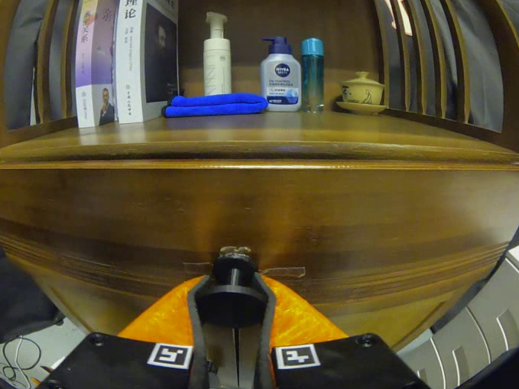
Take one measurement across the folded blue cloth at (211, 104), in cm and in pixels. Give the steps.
Physical span ≈ 13.1 cm
Opposite edges: (165, 107), (267, 102)
Span in pixels = sqrt((267 - 165)^2 + (107 - 102)^2) = 102 px
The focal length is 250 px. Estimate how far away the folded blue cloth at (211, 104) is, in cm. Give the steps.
Distance = focal length * physical span / span in pixels = 250 * 13.1 / 102 = 32.1 cm
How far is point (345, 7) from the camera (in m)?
0.351
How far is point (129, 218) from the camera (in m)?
0.140
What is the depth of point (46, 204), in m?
0.149
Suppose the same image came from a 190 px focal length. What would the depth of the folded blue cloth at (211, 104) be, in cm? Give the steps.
Distance = focal length * physical span / span in pixels = 190 * 13.1 / 102 = 24.4 cm
